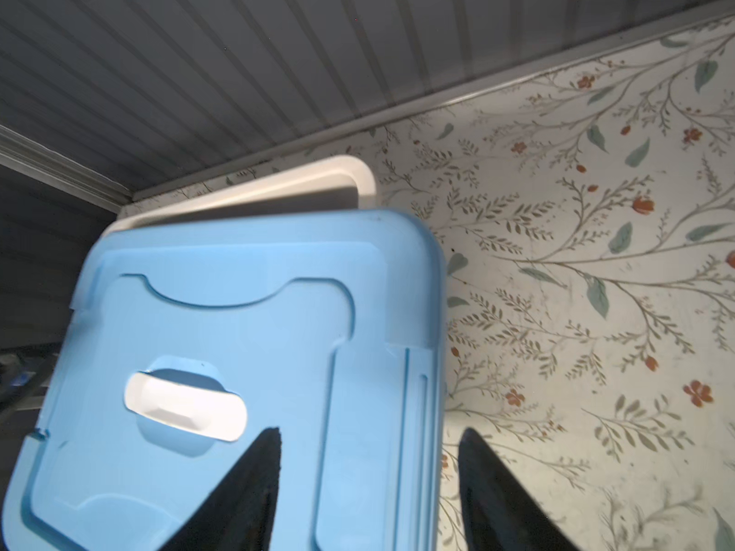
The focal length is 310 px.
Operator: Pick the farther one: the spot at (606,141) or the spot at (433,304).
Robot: The spot at (606,141) lies farther out.
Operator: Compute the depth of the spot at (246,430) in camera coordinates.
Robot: Estimated at 7.0 inches.
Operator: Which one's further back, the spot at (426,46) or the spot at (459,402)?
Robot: That's the spot at (426,46).
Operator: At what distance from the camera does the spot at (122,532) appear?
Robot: Approximately 7.9 inches.
